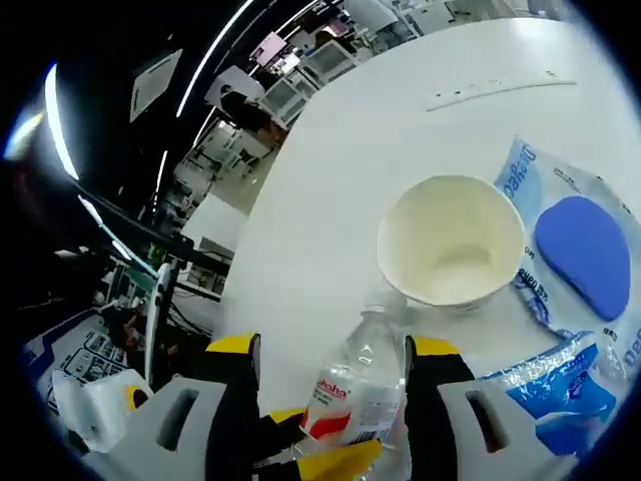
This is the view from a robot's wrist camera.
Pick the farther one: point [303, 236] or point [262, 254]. point [262, 254]
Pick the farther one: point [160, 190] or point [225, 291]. point [160, 190]
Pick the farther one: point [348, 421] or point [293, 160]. point [293, 160]
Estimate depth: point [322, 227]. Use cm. 28.6
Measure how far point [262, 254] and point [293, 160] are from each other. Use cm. 25.1
